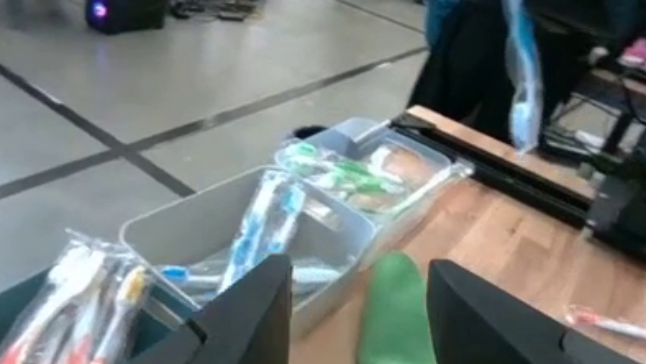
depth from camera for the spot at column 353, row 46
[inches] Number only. 172.2
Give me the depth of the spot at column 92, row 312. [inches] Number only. 13.2
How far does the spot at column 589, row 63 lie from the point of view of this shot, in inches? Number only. 62.4
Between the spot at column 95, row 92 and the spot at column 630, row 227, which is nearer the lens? spot at column 630, row 227
